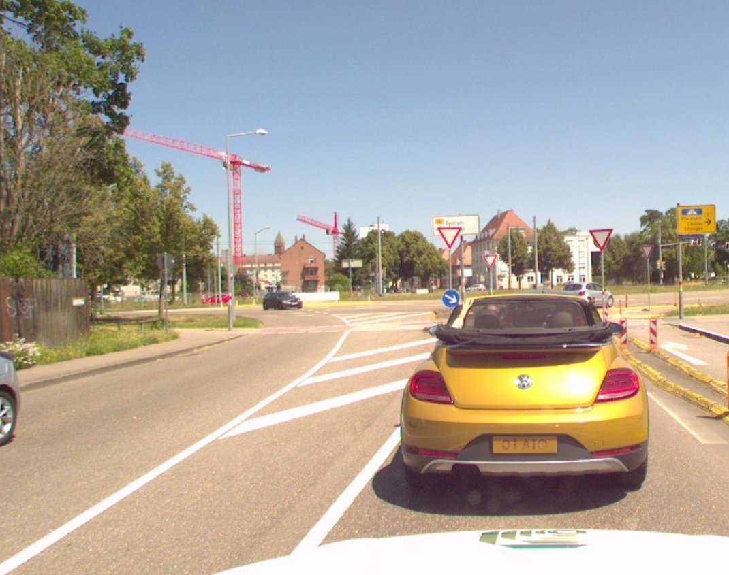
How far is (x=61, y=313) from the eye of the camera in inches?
777

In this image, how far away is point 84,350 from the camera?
1930 centimetres

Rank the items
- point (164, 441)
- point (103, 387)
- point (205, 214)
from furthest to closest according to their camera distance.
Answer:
point (205, 214) > point (103, 387) > point (164, 441)

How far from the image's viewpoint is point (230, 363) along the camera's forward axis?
52.5 ft

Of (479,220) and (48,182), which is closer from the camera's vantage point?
(48,182)

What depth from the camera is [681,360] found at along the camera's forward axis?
11602 millimetres

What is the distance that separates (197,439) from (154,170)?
35.3 metres

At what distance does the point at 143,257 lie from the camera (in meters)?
39.5

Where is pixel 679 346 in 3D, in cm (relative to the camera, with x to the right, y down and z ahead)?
(734, 138, 1414)

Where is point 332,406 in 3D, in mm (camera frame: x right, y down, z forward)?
(-288, 1515, 8898)

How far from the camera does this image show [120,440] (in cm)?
791

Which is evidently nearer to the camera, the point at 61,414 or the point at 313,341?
the point at 61,414

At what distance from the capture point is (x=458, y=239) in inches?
828

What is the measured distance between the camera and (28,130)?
1942cm

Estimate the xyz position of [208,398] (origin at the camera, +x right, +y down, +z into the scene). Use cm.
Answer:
(-213, 163, 1069)

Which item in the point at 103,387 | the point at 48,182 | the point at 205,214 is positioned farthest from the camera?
the point at 205,214

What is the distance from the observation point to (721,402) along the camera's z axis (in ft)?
22.9

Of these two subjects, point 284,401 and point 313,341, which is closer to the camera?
point 284,401

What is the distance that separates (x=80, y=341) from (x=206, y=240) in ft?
68.6

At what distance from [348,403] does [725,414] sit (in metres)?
4.73

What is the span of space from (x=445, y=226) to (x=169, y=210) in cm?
1810

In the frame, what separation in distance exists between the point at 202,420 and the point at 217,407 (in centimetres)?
81

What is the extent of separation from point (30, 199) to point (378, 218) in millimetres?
54285
